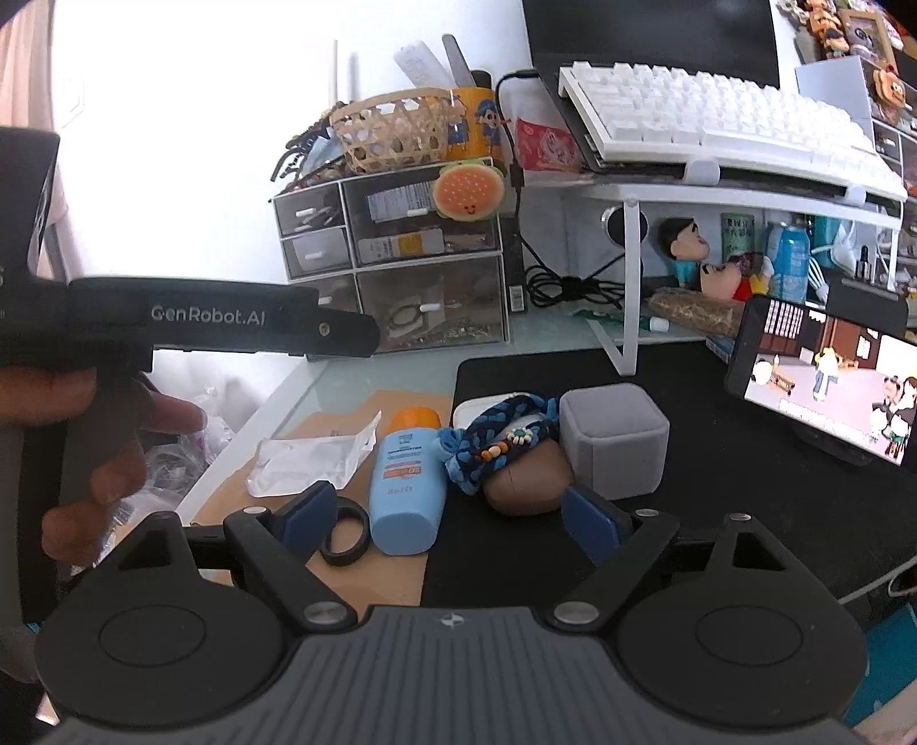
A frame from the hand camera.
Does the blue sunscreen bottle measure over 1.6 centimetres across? Yes.
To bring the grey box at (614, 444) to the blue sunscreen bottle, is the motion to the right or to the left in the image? Left.
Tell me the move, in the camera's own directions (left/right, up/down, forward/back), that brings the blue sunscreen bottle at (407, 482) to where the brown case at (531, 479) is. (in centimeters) Right: 5.9 centimetres, up: 0.4 centimetres and back: 1.4 centimetres.
